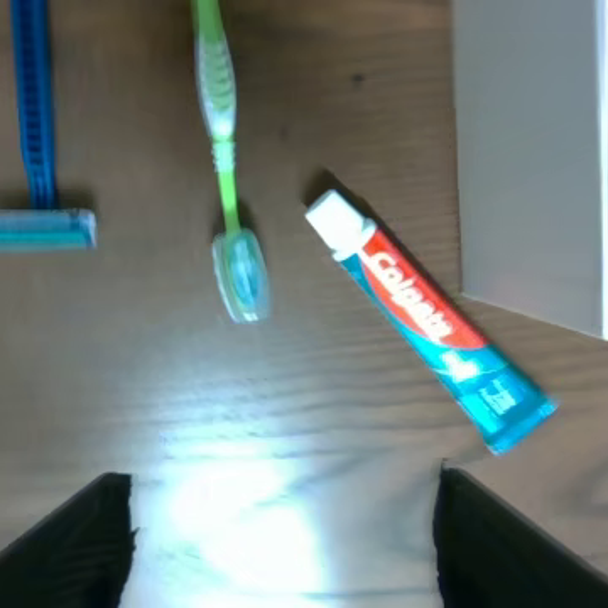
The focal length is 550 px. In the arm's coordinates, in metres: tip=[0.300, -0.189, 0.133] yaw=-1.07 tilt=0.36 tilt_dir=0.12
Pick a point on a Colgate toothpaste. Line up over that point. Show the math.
Colgate toothpaste: at (505, 404)
Going straight down, the gripper lands at: (222, 343)
Gap right in the image ≈ 0.124 m
Gap up in the image ≈ -0.027 m
Image right, in the arm's axes = (cos(yaw), sin(yaw)) = (cos(-1.07), sin(-1.07)) = (0.480, -0.877)
Image up, in the arm's axes = (-sin(yaw), cos(yaw)) = (0.877, 0.480)
Move = gap right × image right + gap up × image up = 0.124 × (0.480, -0.877) + (-0.027) × (0.877, 0.480) = (0.036, -0.122) m
Goal = tip + move = (0.300, -0.189) + (0.036, -0.122) = (0.336, -0.311) m
Distance to move = √(0.036² + (-0.122)²) = 0.127 m
Lined up before the move (within 0.02 m)? 0.127 ≥ 0.02, so no
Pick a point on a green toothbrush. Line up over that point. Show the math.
Green toothbrush: at (238, 254)
Going straight down, the gripper lands at: (222, 343)
Gap right in the image ≈ 0.005 m
Gap up in the image ≈ 0.038 m
Image right, in the arm's axes = (cos(yaw), sin(yaw)) = (cos(-1.07), sin(-1.07)) = (0.480, -0.877)
Image up, in the arm's axes = (-sin(yaw), cos(yaw)) = (0.877, 0.480)
Move = gap right × image right + gap up × image up = 0.005 × (0.480, -0.877) + 0.038 × (0.877, 0.480) = (0.036, 0.014) m
Goal = tip + move = (0.300, -0.189) + (0.036, 0.014) = (0.336, -0.175) m
Distance to move = √(0.036² + 0.014²) = 0.039 m
Lined up before the move (within 0.02 m)? 0.039 ≥ 0.02, so no
